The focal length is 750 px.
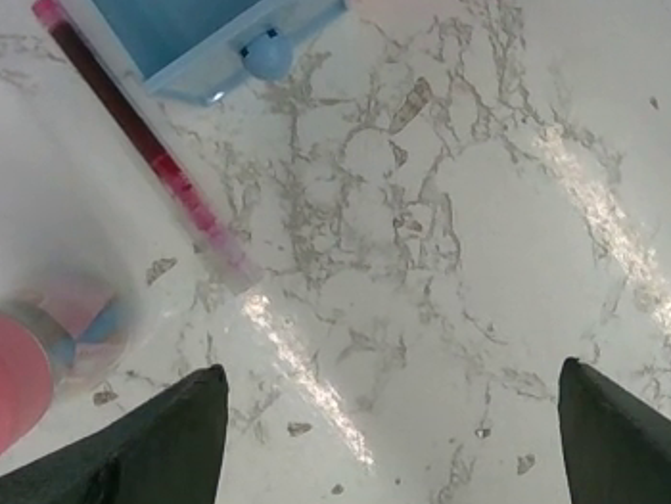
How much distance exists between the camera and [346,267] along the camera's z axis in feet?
1.07

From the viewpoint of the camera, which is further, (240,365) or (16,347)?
(240,365)

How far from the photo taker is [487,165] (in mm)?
321

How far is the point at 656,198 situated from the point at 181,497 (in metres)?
0.27

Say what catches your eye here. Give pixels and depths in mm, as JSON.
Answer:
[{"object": "red pen", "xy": [138, 142], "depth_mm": 316}]

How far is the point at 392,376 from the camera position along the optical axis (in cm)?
33.1

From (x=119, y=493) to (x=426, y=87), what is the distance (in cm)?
25.4

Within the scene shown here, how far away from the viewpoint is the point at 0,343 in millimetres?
218

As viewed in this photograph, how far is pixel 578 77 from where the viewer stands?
0.32 metres

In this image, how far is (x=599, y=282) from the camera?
0.33 metres

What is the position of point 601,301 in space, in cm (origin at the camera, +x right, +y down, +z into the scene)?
(11.8, 2.2, 32.6)

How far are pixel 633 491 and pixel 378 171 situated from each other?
236 mm

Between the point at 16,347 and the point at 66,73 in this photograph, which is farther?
the point at 66,73

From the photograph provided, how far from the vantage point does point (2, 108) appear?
322mm

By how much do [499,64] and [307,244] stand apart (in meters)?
0.11

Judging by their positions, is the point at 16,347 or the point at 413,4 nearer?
the point at 16,347

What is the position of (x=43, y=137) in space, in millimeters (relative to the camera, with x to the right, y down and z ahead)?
(-120, -47, 323)

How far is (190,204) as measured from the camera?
1.037 ft
